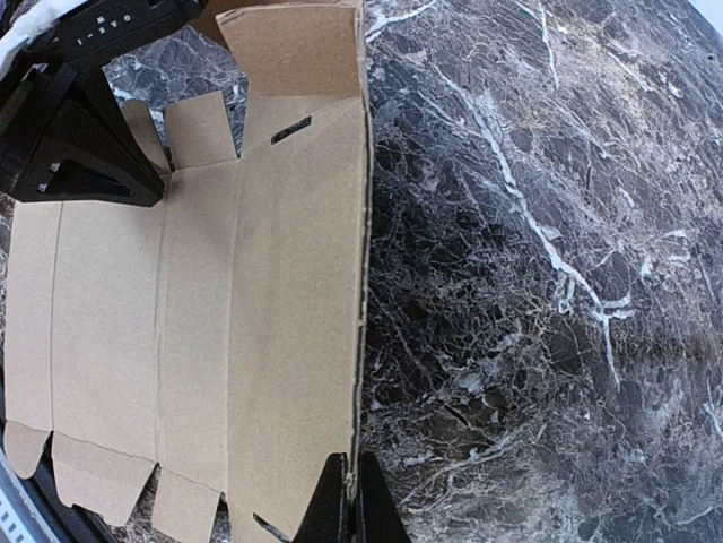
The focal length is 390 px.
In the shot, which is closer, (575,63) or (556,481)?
(556,481)

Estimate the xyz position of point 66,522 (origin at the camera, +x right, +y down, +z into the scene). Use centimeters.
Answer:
(-20.4, 17.8, 18.4)

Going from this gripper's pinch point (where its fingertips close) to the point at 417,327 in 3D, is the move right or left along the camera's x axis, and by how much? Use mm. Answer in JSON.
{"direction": "right", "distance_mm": 34}

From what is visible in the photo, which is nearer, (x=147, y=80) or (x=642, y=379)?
(x=642, y=379)

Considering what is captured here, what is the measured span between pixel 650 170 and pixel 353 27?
0.22m

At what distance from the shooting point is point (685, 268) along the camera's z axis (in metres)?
0.20

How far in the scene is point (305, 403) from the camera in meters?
0.13

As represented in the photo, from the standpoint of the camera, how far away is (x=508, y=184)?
207 mm

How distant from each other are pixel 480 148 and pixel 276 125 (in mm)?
118

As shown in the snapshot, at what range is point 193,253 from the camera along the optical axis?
19.6cm

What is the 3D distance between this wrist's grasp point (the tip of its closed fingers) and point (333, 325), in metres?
0.05

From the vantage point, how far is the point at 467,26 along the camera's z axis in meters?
0.23

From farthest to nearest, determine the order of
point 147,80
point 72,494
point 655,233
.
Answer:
point 147,80
point 655,233
point 72,494

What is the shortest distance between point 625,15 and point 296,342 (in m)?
0.37

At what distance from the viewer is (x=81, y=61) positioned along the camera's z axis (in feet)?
0.30

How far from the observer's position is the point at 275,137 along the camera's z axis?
17.0 cm

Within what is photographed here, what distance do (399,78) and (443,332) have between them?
0.15 m

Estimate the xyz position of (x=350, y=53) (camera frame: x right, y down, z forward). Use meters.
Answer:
(0.000, -0.082, 0.129)

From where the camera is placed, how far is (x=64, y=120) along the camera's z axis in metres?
0.12

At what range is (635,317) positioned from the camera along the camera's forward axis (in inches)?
7.57

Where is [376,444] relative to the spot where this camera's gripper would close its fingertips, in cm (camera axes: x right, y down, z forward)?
(1.3, 3.8, 9.6)

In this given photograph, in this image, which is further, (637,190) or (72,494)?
(637,190)

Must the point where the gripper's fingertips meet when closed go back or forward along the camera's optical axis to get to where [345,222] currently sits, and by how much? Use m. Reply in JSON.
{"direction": "forward", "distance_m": 0.035}

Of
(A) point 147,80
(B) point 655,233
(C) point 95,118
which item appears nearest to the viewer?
(C) point 95,118

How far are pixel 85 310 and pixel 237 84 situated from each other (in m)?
0.17

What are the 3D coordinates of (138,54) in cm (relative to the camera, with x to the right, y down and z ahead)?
(-16.3, -16.7, 23.4)

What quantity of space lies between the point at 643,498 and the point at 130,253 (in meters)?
0.36
